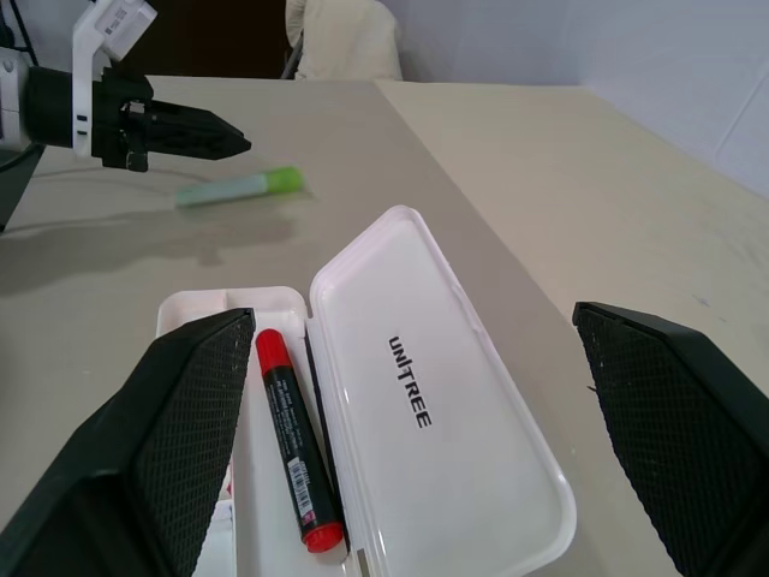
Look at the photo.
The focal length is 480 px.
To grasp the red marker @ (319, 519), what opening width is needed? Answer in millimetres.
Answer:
~18 mm.
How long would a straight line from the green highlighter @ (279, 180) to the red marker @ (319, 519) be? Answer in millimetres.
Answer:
~312 mm.
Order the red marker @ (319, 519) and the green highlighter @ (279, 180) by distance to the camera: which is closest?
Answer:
The red marker.
